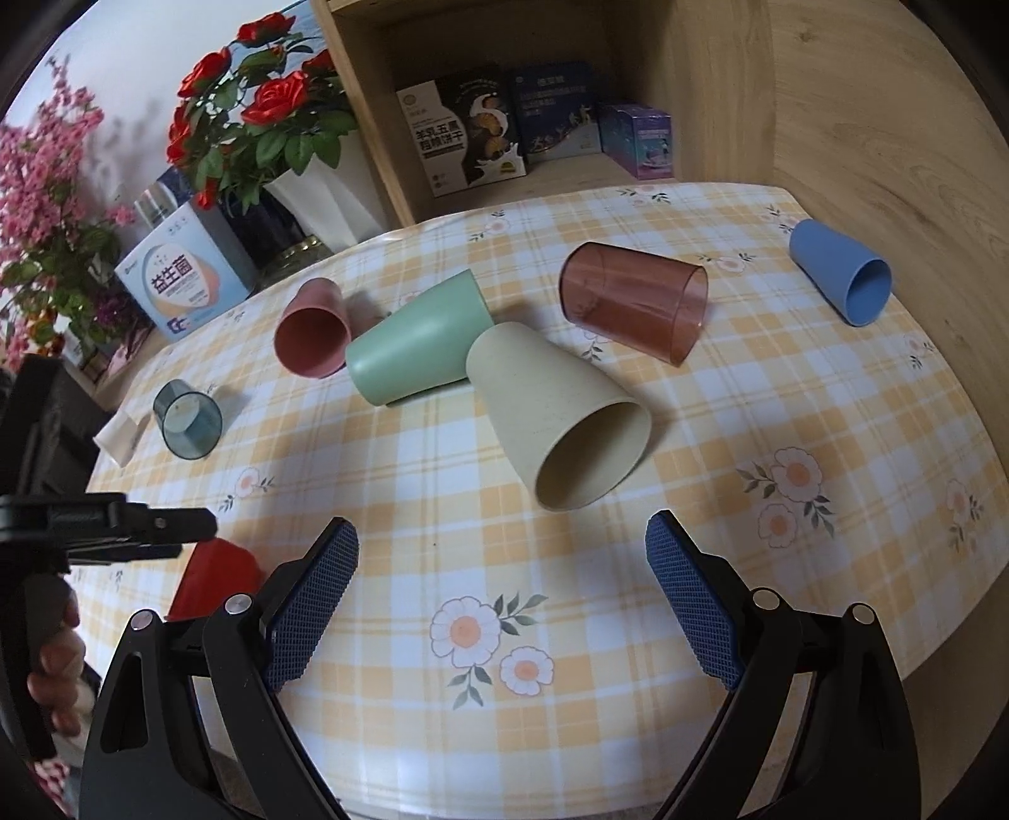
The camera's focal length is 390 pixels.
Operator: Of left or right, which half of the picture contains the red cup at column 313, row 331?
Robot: Left.
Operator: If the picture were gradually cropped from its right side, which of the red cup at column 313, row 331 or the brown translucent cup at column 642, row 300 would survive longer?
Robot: The red cup.
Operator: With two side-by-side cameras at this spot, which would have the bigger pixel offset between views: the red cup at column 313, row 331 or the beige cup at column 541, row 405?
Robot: The beige cup.
